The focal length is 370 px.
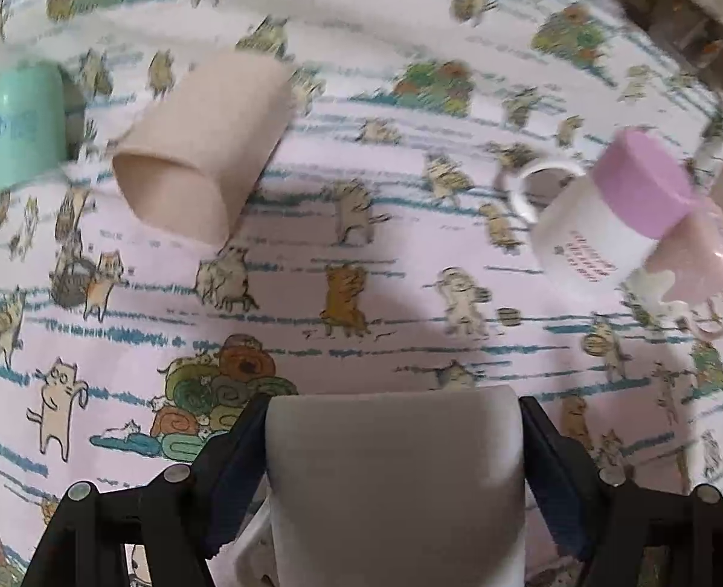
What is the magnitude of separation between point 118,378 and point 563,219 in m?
0.273

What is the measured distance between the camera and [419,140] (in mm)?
273

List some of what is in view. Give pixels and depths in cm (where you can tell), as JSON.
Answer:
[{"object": "grey-white mug", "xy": [396, 526], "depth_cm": 7.8}, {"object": "beige cup", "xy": [200, 145], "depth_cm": 14.6}, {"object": "cat-print cloth", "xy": [332, 273], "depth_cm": 20.3}, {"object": "mint cup", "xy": [19, 124]}]

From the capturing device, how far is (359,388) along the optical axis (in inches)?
6.90

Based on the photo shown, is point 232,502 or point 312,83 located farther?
point 312,83

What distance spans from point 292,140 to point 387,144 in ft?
0.230

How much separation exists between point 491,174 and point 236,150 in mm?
196

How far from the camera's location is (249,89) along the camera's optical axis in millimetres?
173

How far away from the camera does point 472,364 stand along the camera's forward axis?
0.627 ft

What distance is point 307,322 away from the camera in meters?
0.187

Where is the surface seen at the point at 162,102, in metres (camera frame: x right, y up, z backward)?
(-0.108, 0.101, -0.158)

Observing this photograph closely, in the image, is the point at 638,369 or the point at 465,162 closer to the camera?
the point at 638,369

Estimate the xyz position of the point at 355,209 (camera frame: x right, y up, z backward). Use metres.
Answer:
(-0.004, 0.052, -0.228)

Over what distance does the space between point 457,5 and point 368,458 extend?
29.4 centimetres

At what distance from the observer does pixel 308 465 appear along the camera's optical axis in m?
0.087

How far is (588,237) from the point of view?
0.193 metres

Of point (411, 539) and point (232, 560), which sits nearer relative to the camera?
point (411, 539)

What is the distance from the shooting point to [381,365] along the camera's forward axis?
0.183 meters
